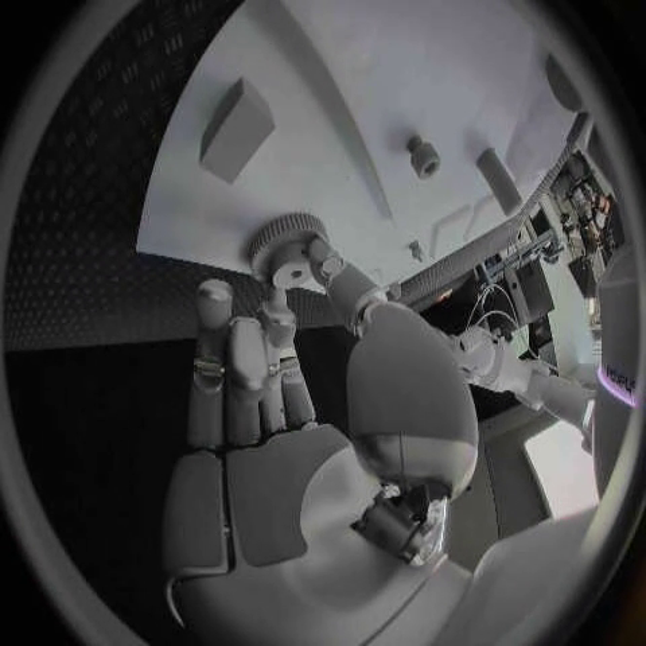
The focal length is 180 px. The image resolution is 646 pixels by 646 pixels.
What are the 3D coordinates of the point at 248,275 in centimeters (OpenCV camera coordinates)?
(-6.0, -3.2, 14.9)

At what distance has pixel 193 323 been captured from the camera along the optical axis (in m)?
0.175

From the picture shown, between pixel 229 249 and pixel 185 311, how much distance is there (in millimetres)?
89

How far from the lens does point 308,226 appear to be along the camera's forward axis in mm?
103

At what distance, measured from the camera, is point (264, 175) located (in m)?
0.073

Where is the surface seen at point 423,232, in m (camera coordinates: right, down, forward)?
(0.122, -0.083, 0.181)

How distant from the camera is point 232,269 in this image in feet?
0.409

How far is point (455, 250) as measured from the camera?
28.0 cm

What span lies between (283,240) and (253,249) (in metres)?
0.020

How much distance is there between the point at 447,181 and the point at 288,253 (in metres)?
0.121

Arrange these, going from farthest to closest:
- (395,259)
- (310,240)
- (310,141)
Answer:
(395,259), (310,240), (310,141)

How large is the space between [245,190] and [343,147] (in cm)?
5.1

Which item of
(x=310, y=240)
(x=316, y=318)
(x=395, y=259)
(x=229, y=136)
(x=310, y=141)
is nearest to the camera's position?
(x=229, y=136)

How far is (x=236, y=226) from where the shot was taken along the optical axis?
9.4 centimetres

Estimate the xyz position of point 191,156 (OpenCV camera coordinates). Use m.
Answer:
(-0.049, -0.052, 0.049)

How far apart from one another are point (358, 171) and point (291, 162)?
41mm

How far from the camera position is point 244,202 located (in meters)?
0.082

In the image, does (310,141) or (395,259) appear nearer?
(310,141)

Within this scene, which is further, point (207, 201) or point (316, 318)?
point (316, 318)

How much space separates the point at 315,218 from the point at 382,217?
6.4cm

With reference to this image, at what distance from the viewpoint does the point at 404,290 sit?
433 mm

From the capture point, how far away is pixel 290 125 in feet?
0.186

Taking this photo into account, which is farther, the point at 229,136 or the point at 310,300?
the point at 310,300
